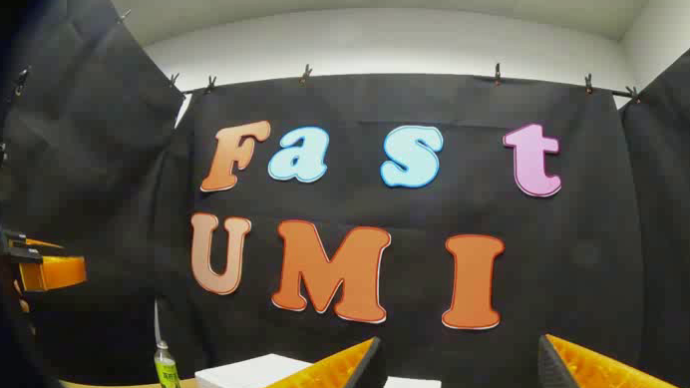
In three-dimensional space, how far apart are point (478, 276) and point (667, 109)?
926 mm.
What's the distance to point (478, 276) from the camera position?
744 mm.
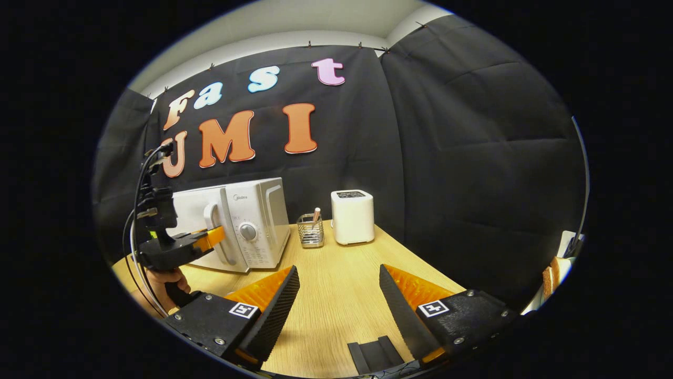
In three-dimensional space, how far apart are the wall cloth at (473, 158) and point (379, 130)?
489 mm.
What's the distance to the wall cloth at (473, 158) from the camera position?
475 mm.
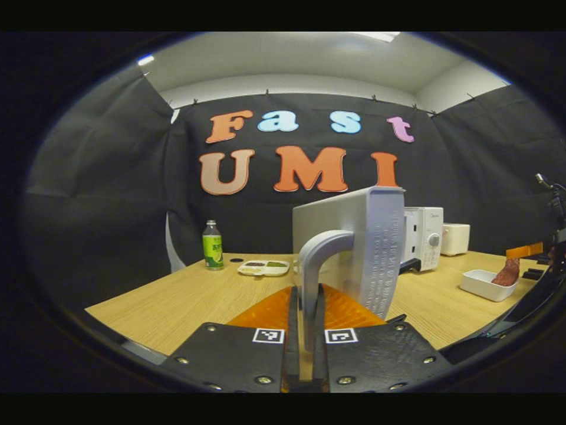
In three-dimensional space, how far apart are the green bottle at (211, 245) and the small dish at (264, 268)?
192 mm.
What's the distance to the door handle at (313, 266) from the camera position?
123 mm.
